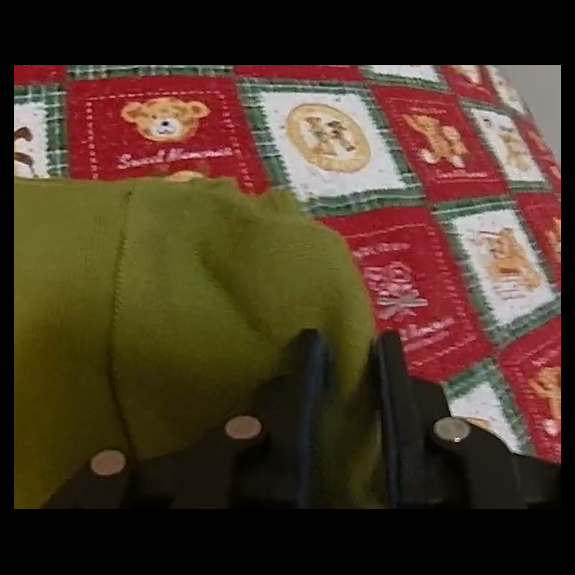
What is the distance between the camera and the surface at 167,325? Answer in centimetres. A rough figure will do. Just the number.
13
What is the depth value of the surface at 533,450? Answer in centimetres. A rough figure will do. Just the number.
21
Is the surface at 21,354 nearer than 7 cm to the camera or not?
no
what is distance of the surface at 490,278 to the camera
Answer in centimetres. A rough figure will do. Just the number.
25
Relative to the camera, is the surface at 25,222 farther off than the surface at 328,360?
yes
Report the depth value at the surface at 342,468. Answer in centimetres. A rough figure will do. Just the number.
10
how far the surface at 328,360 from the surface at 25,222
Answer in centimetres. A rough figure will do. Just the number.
12
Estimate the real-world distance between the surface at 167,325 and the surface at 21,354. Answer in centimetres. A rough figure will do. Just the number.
5
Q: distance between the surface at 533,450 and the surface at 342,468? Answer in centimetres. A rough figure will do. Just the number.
17
